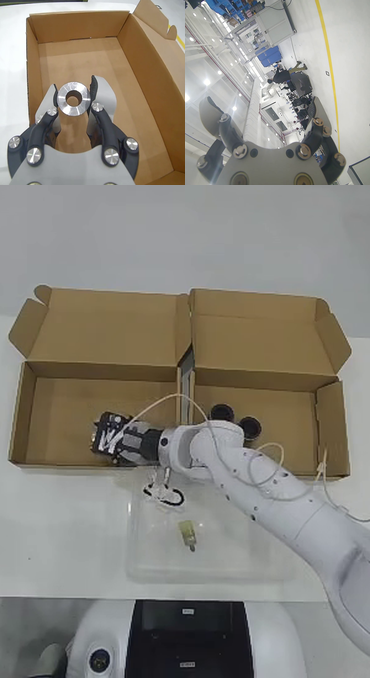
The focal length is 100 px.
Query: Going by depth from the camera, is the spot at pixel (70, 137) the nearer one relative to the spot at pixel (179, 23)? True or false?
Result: true
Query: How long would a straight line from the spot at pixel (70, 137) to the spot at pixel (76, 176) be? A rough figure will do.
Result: 13 cm
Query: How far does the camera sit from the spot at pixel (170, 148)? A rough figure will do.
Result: 19 cm
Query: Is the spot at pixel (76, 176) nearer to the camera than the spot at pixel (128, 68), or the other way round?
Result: the spot at pixel (76, 176)
